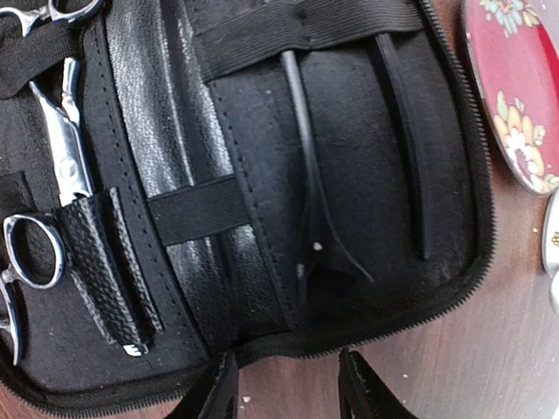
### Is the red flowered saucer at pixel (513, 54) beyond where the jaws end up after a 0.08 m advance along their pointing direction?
Yep

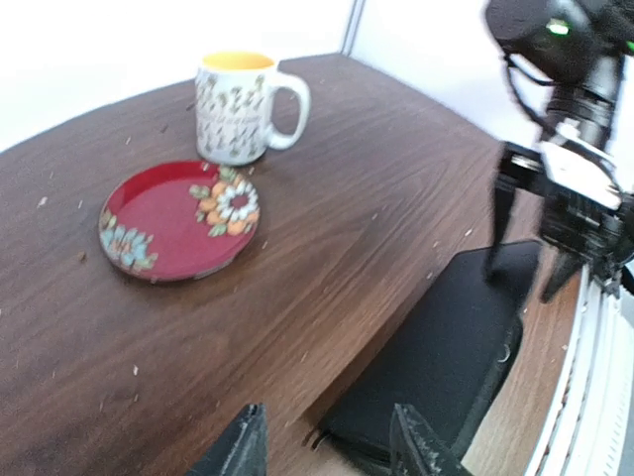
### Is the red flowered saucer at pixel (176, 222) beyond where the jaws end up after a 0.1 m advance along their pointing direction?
Yep

